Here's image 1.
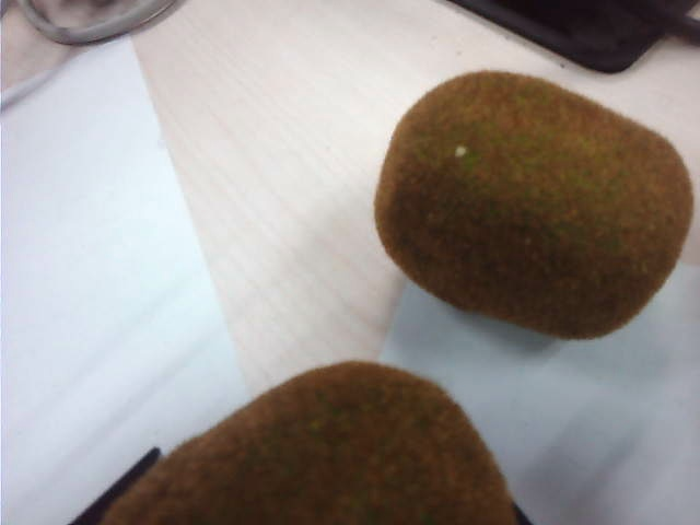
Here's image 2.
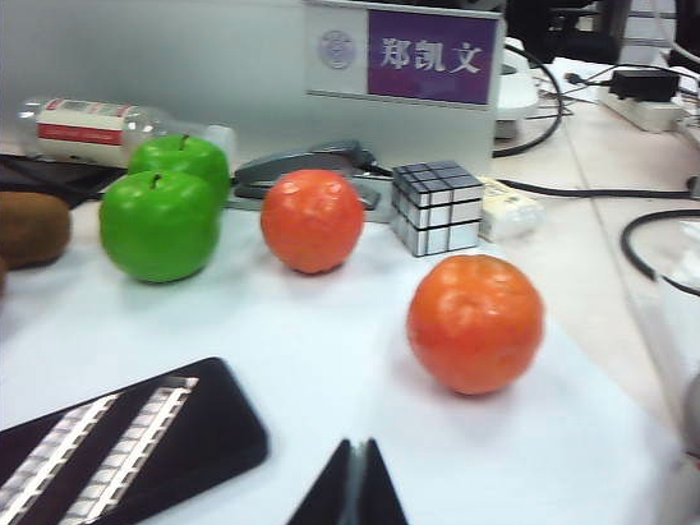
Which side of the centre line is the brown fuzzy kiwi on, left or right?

left

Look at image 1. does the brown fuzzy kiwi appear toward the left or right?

right

